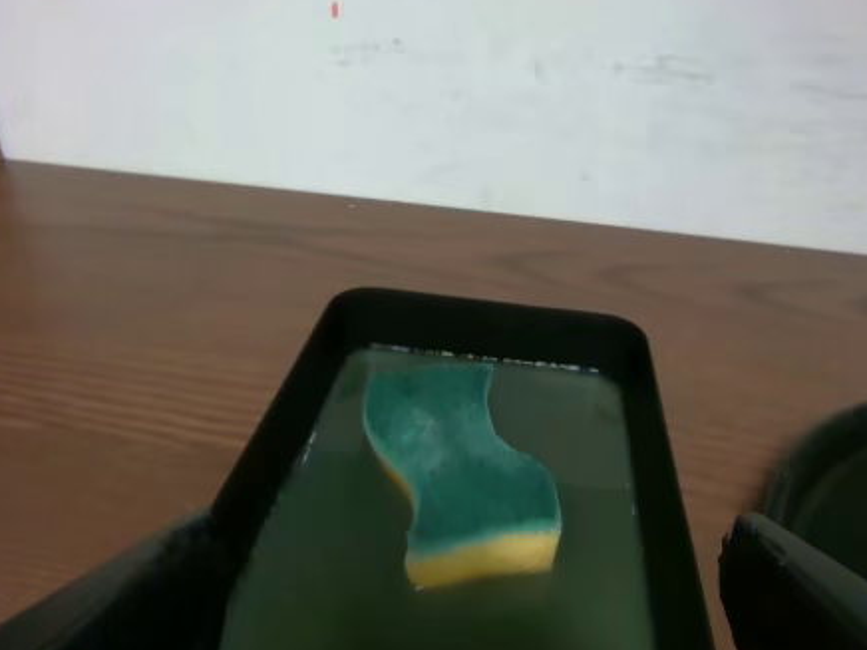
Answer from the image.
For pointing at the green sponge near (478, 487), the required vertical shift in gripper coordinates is down.
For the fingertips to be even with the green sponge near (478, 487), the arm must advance 146 mm.
